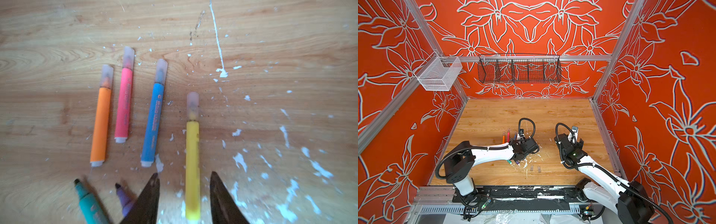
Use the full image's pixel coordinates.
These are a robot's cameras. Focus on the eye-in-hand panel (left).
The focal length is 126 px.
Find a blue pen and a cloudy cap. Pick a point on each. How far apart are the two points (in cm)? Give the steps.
Blue pen: pixel (153, 120), depth ~ 15.8 cm
Cloudy cap: pixel (161, 71), depth ~ 17.7 cm
Difference in the image plane ~ 6.3 cm
Depth difference = 17.7 - 15.8 = 1.9 cm
Total distance = sqrt(difference in the image plane**2 + depth difference**2) = sqrt(6.3**2 + 1.9**2) = 6.6 cm
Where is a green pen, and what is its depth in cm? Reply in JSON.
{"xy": [86, 201], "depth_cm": 14.6}
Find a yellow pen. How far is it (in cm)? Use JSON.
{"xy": [191, 155], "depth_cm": 14.2}
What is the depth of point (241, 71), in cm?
17.3
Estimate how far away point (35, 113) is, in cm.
20.3
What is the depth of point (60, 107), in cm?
19.9
